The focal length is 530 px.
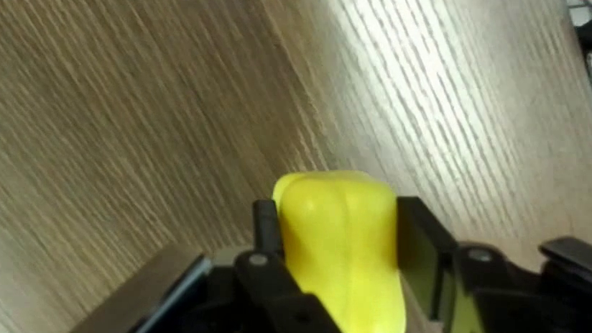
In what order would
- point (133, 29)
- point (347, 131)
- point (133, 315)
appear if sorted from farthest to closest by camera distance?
1. point (347, 131)
2. point (133, 29)
3. point (133, 315)

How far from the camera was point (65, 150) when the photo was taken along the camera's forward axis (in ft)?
0.69

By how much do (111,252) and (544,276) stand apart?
0.17 meters

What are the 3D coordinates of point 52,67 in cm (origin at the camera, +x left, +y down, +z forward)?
(9.5, -3.9, 19.9)

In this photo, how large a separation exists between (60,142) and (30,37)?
42mm

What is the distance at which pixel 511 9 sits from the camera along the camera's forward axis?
0.22 metres

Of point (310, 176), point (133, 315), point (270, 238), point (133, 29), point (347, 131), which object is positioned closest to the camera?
point (133, 315)

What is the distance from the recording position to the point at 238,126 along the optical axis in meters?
0.22

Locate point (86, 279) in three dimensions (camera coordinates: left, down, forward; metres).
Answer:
(0.094, 0.051, 0.230)

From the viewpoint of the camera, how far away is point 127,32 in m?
0.20

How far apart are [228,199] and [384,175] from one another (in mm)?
70

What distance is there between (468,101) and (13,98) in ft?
0.62

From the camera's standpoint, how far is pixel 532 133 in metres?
0.24

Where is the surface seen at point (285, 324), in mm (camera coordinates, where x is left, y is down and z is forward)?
(2, 28, 94)

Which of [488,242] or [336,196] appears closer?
[336,196]

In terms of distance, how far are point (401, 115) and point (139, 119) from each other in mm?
111

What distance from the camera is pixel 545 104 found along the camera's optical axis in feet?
0.79

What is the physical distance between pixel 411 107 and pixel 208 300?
0.14 meters

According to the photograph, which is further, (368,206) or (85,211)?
(85,211)

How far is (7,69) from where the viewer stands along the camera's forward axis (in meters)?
0.20

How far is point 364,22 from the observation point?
0.705ft

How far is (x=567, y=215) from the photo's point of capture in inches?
10.19
